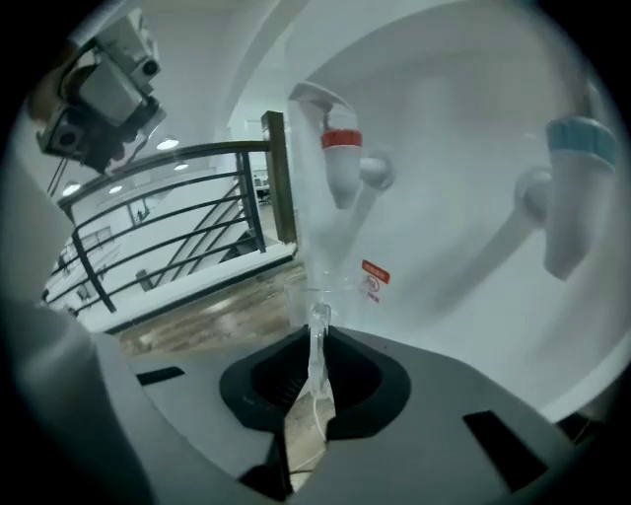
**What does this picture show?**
A wide-angle view from a gripper facing a white water dispenser with two taps, with a clear cup-like object between the jaws and a railing in the background.

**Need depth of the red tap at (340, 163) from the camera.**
about 78 mm

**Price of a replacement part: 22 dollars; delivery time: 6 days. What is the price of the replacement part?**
The replacement part costs 22 dollars.

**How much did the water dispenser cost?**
Can't tell from the photo.

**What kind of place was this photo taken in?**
It was taken indoors, in a bright space with white walls and a wood-look floor.

